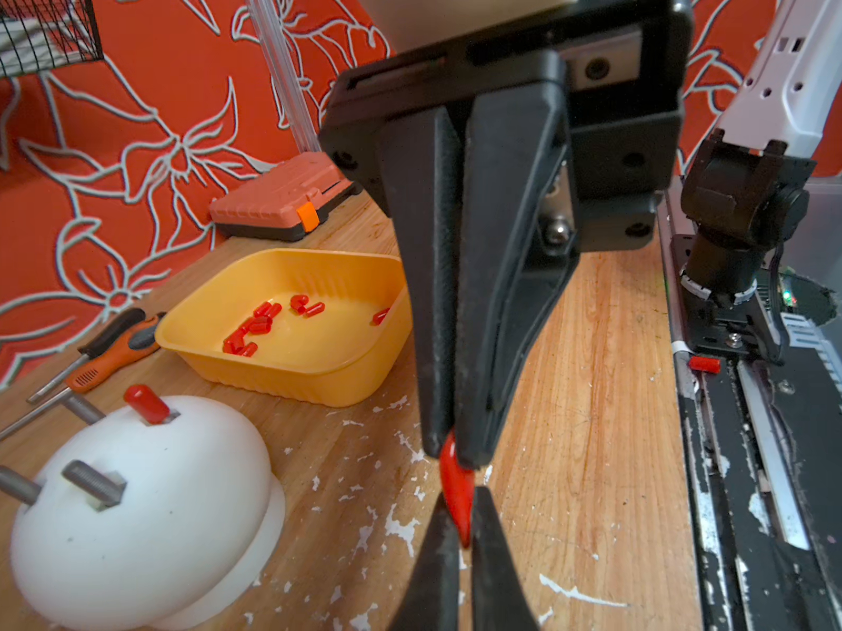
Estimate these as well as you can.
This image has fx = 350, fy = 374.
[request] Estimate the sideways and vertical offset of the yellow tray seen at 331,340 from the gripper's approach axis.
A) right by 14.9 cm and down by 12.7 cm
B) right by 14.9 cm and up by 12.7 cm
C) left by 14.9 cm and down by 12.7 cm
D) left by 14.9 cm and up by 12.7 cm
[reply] C)
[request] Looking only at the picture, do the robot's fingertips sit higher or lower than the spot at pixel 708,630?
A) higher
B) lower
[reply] A)
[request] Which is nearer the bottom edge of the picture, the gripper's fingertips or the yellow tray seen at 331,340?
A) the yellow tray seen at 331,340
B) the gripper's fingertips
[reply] B)
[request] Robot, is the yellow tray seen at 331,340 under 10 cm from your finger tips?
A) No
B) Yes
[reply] A)
